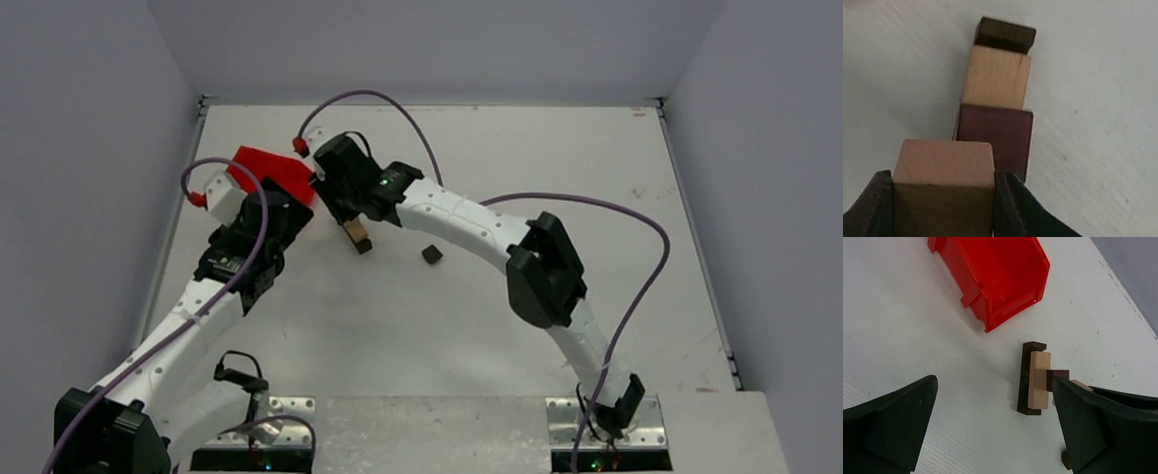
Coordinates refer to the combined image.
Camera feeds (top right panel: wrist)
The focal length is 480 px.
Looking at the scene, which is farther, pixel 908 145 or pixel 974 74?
pixel 974 74

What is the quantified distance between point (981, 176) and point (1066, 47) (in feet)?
0.502

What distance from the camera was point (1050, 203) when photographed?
28.0cm

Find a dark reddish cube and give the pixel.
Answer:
(996, 138)

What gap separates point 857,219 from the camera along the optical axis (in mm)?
98

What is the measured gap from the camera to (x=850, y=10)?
253 millimetres

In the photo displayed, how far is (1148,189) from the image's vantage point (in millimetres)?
286

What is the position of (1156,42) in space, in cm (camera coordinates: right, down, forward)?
(8.6, -4.3, 27.8)

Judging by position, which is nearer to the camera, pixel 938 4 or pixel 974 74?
pixel 974 74

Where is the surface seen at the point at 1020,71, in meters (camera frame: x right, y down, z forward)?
(0.009, -0.023, 0.237)

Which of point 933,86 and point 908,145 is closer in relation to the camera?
point 908,145

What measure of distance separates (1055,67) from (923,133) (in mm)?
81

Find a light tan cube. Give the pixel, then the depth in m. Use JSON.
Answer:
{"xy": [944, 204], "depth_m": 0.129}

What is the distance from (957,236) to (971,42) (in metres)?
0.150

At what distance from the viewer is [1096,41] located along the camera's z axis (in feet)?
0.896

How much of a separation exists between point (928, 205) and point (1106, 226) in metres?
0.179

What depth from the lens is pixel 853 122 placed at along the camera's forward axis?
257 millimetres

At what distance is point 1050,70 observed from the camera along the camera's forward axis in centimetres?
27.1

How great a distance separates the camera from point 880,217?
0.338 ft
